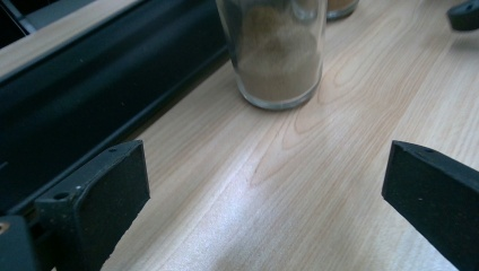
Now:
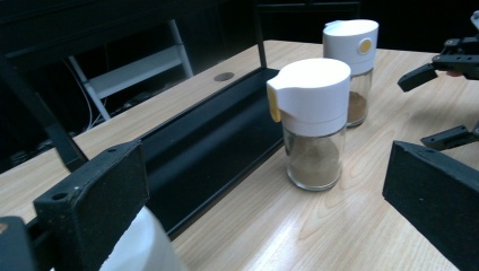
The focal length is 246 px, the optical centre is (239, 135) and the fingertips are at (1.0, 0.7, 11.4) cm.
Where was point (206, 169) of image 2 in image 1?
[120, 94]
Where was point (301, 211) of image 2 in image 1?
[257, 142]
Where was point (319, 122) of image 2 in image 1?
out of view
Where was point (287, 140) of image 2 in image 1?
[226, 22]
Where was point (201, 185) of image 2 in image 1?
[110, 116]
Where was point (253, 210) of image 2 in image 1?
[185, 146]
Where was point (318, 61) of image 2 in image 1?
out of view
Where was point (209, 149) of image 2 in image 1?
[130, 66]
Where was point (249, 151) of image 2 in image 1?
[185, 63]
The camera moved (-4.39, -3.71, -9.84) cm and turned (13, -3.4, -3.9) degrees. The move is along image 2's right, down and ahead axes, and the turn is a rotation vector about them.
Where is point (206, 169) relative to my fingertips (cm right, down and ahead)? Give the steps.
Same point in image 1: (120, 94)
Lens distortion: small
With the camera's turn undone = (120, 94) rotated by (-13, 3.4, 3.9) degrees = (140, 143)
Shift in x = 140 - 206 = -66 px
Pixels from centre = 140 - 239 = -99 px
Depth = (focal length · move right - pixels from centre · move ahead) / shift = (246 · (-4.39) - (-99) · (-9.84)) / (-66) = (-1079.94 - 974.16) / (-66) = -2054.1 / (-66) = 31.1 cm
Right of the camera = (x - centre x) · depth / focal length = (206 - 239) · 31.1 / 246 = -4.2 cm
Down from the camera = (y - centre y) · depth / focal length = (169 - 135) · 31.1 / 246 = 4.3 cm
Offset = (right, down, depth) - fingertips = (-4.2, 4.3, 31.1) - (1.0, 0.7, 11.4) = (-5.2, 3.6, 19.7) cm
Between the fingers? no
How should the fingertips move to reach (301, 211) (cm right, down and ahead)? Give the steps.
Same point in image 1: (257, 142)
Lens distortion: small
With the camera's turn undone = (257, 142) rotated by (-13, 3.4, 3.9) degrees = (270, 201)
Shift in x = 270 - 301 = -31 px
Pixels from centre = 270 - 239 = 31 px
Depth = (focal length · move right - pixels from centre · move ahead) / shift = (246 · (-4.39) - 31 · (-9.84)) / (-31) = (-1079.94 - (-305.04)) / (-31) = -774.9 / (-31) = 25.0 cm
Right of the camera = (x - centre x) · depth / focal length = (301 - 239) · 25.0 / 246 = 6.3 cm
Down from the camera = (y - centre y) · depth / focal length = (211 - 135) · 25.0 / 246 = 7.7 cm
Offset = (right, down, depth) - fingertips = (6.3, 7.7, 25.0) - (1.0, 0.7, 11.4) = (5.3, 7.0, 13.6) cm
Between the fingers? no
